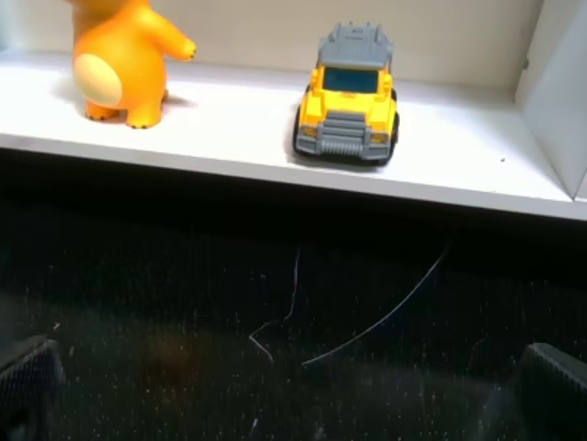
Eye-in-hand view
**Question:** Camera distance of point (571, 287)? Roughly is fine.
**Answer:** Approximately 36 cm

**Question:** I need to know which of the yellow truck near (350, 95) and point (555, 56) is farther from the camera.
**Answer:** Point (555, 56)

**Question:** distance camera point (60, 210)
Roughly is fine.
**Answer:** Approximately 41 cm

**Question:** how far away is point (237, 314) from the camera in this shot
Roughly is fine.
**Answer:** Approximately 32 cm

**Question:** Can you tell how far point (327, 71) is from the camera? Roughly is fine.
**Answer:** Approximately 27 cm

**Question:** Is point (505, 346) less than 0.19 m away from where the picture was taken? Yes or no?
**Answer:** No

